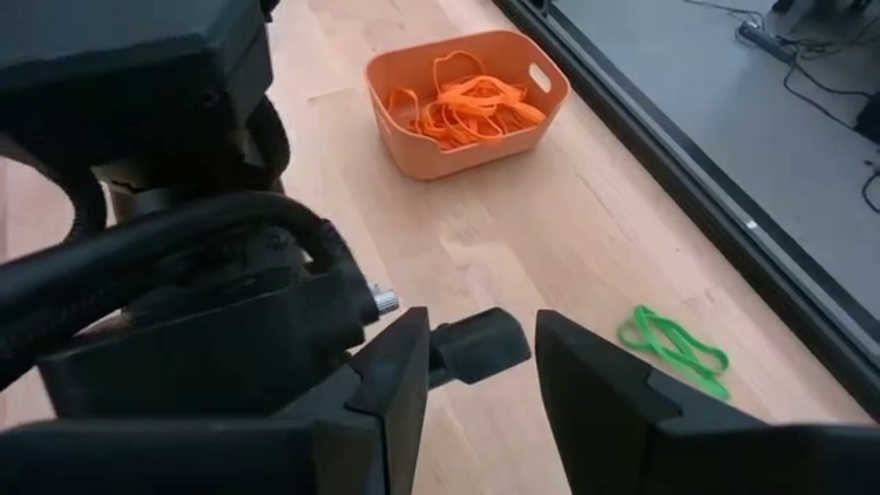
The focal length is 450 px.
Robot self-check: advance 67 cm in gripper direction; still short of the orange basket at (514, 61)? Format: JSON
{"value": false}
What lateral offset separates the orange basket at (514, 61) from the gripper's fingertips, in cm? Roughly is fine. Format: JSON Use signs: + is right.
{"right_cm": 5}
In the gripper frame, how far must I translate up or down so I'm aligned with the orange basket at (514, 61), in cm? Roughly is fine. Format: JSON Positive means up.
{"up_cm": 7}
